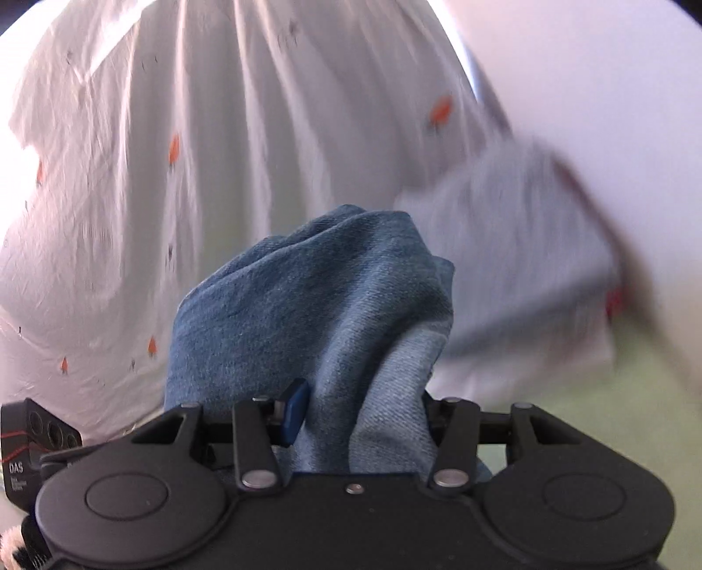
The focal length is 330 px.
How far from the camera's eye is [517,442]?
7.0cm

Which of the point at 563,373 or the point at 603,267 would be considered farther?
the point at 563,373

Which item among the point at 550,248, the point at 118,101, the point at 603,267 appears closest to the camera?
the point at 603,267

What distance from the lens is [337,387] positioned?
117 mm

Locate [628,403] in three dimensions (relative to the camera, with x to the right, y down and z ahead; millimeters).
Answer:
(284, 105, 242)

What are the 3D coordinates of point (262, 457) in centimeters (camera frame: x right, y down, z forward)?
(-2.1, 3.3, 6.3)

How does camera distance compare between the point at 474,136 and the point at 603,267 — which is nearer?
the point at 603,267

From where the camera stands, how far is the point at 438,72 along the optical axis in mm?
381

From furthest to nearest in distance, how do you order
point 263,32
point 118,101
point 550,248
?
1. point 118,101
2. point 263,32
3. point 550,248

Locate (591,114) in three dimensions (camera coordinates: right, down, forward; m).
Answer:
(0.237, -0.193, 0.226)

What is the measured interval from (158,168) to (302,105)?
0.967 ft

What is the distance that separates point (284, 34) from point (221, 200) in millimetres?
297

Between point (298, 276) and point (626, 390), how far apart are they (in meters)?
0.352

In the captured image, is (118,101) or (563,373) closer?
(563,373)

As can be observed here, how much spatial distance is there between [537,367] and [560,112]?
293mm

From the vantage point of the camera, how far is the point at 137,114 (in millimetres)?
422

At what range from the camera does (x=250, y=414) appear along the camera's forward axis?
8.4cm

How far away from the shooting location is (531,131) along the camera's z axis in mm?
368

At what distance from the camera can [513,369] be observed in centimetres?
31.1

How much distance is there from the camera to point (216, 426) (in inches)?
3.36

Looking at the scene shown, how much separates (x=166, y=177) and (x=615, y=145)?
66.4cm

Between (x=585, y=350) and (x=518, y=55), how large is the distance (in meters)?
0.356

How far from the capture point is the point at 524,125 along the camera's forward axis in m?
0.375
